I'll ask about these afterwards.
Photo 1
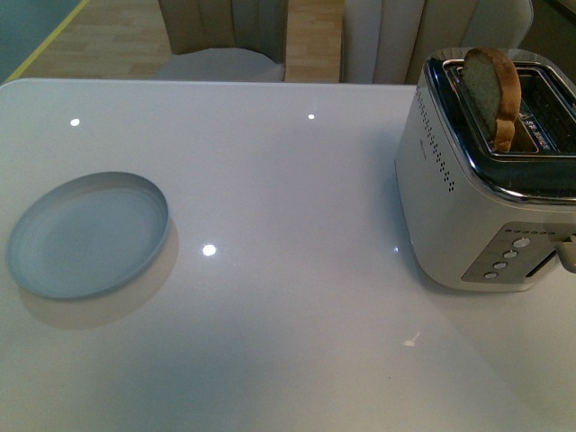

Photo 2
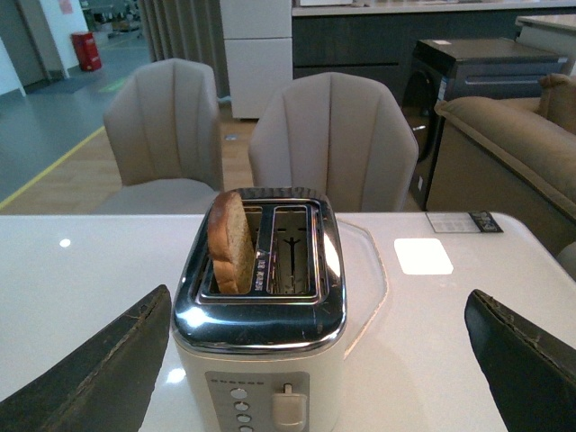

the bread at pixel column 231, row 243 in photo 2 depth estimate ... 13.0 inches
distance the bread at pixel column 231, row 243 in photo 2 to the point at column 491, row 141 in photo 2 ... 52.2 inches
